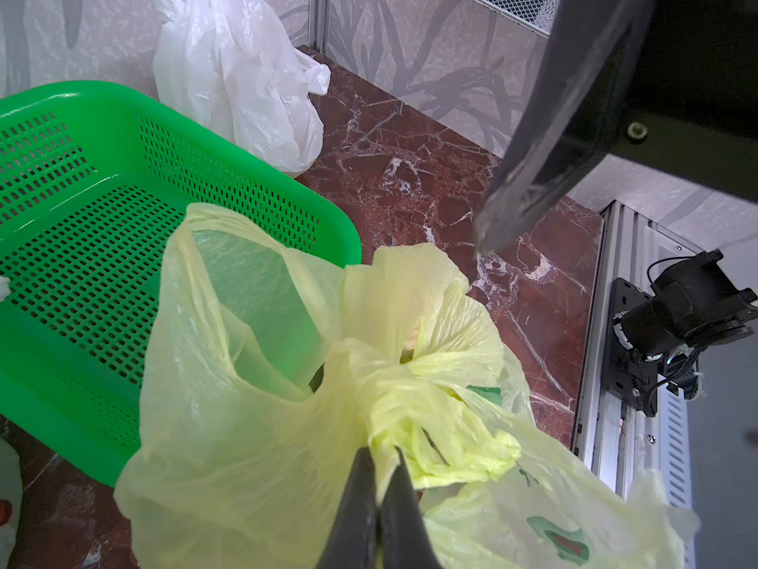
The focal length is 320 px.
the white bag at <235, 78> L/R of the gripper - Left
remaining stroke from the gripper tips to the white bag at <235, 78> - 0.330 m
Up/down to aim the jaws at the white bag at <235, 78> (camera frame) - Up
